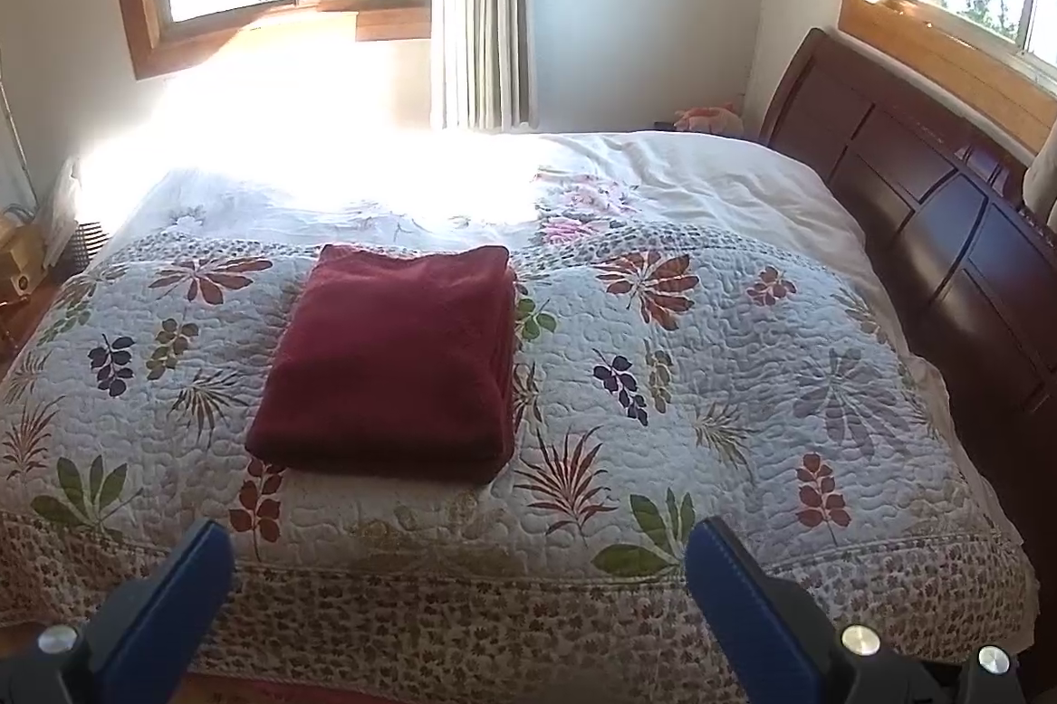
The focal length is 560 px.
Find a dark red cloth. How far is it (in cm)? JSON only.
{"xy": [392, 372], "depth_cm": 49.9}
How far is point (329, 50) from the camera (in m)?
1.904
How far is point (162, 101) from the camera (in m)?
2.058
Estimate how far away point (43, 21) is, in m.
1.655
